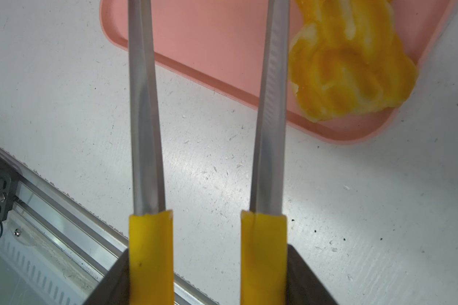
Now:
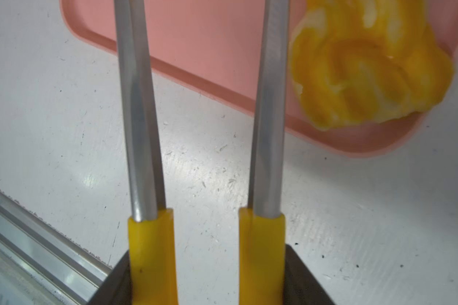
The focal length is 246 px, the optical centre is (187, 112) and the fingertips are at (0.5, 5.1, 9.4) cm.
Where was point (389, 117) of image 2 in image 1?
[367, 111]
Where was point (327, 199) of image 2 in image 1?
[320, 181]
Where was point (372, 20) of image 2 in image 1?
[352, 33]
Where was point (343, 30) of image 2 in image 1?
[330, 40]
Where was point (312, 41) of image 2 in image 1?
[306, 49]
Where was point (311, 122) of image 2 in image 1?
[306, 115]
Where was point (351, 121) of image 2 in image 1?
[337, 114]
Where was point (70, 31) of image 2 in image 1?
[106, 38]
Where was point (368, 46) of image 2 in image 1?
[350, 54]
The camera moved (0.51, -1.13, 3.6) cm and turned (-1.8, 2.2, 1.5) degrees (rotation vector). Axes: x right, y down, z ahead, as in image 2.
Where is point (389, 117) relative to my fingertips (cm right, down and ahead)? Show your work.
Match in image 1: (367, 111)
Lens distortion: small
Without the rotation = (367, 111) rotated by (1.8, -2.2, -1.5) degrees = (353, 99)
Shift in x = 353 - 389 = -36 px
Pixels from centre = 353 - 187 = 166 px
Depth = (focal length * move right - pixels from centre * move ahead) / shift = (246 * 0.51 - 166 * 3.6) / (-36) = (125.46 - 597.6) / (-36) = -472.14 / (-36) = 13.1 cm
Right of the camera = (x - centre x) * depth / focal length = (389 - 187) * 13.1 / 246 = 10.8 cm
Down from the camera = (y - centre y) * depth / focal length = (117 - 112) * 13.1 / 246 = 0.3 cm
From the fingertips = (right, down, depth) - fingertips = (10.8, 0.3, 13.1) - (0.5, 5.1, 9.4) = (10.3, -4.8, 3.7) cm
Between the fingers? no
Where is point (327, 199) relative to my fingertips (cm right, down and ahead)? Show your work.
Match in image 1: (320, 181)
Lens distortion: small
Without the rotation = (320, 181) rotated by (1.8, -2.2, -1.5) degrees = (309, 168)
Shift in y = 168 - 199 = -31 px
Pixels from centre = 168 - 112 = 56 px
Depth = (focal length * move down - pixels from centre * move ahead) / shift = (246 * (-1.13) - 56 * 3.6) / (-31) = (-277.98 - 201.6) / (-31) = -479.58 / (-31) = 15.5 cm
Right of the camera: about 8.8 cm
Down from the camera: about 5.1 cm
From the fingertips = (right, down, depth) - fingertips = (8.8, 5.1, 15.5) - (0.5, 5.1, 9.4) = (8.3, 0.0, 6.1) cm
Between the fingers? no
